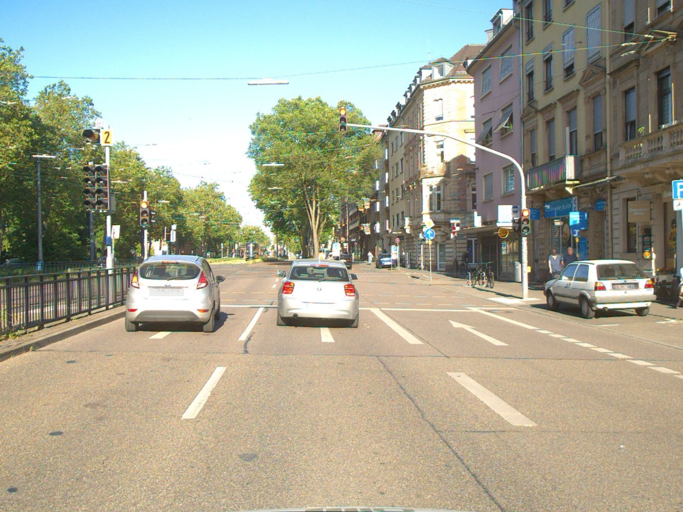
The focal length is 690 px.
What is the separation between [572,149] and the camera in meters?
29.8

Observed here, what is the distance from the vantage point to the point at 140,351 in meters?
10.6

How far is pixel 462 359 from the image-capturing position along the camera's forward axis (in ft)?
35.1

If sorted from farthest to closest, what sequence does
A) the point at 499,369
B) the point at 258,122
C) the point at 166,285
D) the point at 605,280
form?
the point at 258,122 > the point at 605,280 > the point at 166,285 > the point at 499,369

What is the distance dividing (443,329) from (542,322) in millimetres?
3382

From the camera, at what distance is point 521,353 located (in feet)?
37.7

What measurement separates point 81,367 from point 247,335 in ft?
14.3

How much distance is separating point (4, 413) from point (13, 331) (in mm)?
4997

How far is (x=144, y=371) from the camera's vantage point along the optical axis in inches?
350

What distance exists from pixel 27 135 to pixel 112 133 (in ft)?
123

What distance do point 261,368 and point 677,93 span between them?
56.8 ft

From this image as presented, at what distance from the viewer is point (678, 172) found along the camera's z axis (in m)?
20.2

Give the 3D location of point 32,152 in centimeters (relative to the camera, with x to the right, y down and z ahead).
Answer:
(-2749, -883, 6058)

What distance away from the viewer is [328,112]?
73.2 meters

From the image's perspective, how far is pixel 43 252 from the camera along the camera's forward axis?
6404cm

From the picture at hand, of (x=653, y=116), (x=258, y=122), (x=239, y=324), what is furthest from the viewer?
(x=258, y=122)

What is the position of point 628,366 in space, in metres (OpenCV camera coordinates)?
(4.34, 1.59, 10.56)

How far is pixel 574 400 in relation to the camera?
7738mm

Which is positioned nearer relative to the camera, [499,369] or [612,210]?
[499,369]

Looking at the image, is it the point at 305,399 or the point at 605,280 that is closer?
the point at 305,399

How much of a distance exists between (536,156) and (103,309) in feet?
77.1

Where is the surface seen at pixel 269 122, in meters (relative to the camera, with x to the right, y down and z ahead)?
(-7.94, -14.13, 76.20)
